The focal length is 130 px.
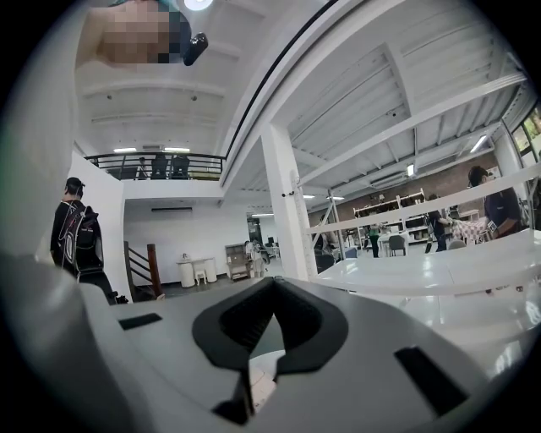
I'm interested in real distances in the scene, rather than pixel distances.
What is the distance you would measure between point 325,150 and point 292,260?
90.03 inches

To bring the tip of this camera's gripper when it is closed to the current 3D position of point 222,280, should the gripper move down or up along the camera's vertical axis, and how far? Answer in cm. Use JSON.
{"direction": "down", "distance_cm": 199.4}

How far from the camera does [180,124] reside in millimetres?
4031

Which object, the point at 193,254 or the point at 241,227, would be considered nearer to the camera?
the point at 193,254

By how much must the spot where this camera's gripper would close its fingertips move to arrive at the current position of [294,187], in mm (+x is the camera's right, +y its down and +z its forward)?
(201, -310, 1031)

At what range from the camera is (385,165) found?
0.913 metres

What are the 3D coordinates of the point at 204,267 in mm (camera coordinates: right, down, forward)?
(-2165, 1635, 3560)

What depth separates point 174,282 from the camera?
3.167 meters

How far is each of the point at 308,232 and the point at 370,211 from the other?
509.6 cm

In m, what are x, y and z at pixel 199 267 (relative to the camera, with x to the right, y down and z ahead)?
(-2.279, 1.621, 3.496)

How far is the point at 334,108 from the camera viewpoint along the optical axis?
132.7 cm

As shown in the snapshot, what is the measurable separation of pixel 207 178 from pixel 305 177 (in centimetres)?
337.7

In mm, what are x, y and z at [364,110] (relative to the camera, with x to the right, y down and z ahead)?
(1318, -1518, 1286)

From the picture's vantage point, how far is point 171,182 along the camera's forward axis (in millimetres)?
2701

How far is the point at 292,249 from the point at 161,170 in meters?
4.214

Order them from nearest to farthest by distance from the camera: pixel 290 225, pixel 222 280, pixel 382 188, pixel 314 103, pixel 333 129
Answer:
pixel 290 225 < pixel 314 103 < pixel 333 129 < pixel 222 280 < pixel 382 188

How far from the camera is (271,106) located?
1.181 meters

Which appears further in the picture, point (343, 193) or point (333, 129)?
point (343, 193)

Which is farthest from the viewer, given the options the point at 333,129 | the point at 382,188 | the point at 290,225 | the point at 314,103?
the point at 382,188

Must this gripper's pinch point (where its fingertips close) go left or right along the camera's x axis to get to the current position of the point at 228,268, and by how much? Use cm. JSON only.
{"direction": "left", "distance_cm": 150.5}

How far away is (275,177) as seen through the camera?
1.195m

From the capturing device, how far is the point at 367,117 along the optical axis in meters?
1.406

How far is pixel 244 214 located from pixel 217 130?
358.3cm

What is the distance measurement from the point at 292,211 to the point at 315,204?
160.09 inches

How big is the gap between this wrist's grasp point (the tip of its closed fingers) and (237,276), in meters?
4.619

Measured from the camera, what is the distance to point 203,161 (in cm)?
354.3
